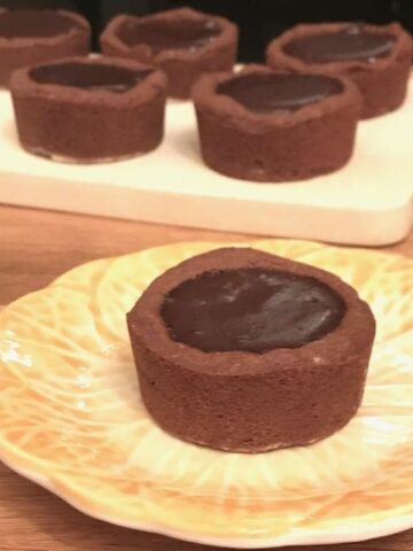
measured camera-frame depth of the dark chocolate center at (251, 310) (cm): 45.9
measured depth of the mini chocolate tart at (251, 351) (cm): 44.3
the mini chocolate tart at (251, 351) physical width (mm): 69
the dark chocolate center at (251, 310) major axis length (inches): 2.1
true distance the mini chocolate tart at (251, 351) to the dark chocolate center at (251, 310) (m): 0.020
